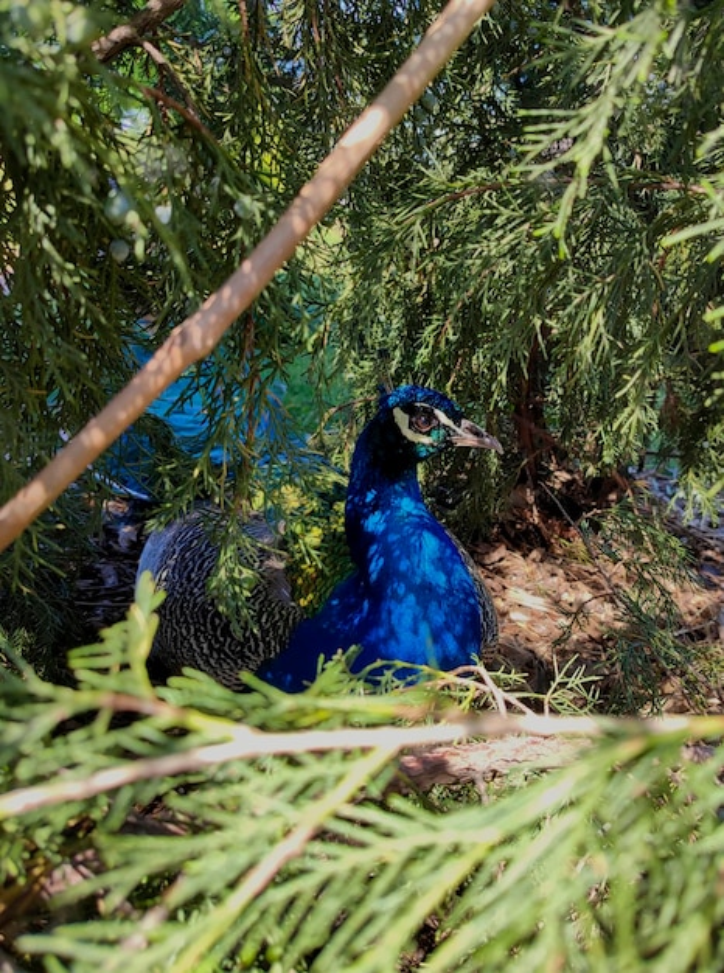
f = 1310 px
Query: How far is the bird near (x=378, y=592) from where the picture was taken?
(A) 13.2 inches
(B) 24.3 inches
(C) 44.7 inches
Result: (C) 44.7 inches
